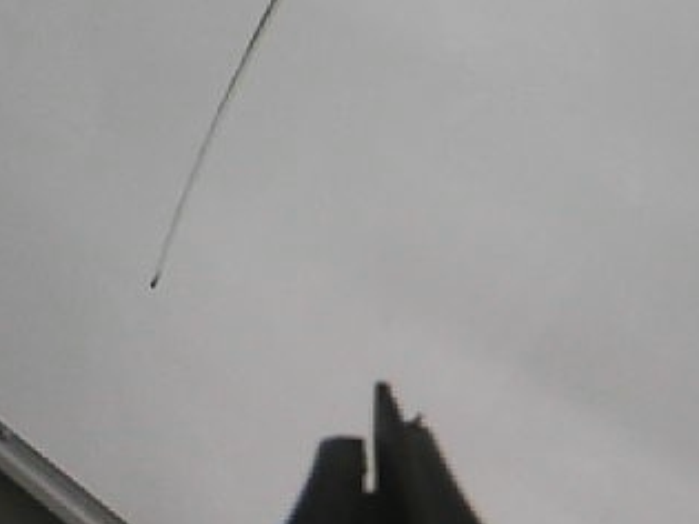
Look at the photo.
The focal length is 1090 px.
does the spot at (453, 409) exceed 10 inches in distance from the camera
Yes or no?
yes
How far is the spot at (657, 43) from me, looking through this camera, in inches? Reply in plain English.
The depth is 12.0 inches.
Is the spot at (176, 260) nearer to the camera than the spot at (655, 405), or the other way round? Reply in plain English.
I'd say the spot at (655, 405).
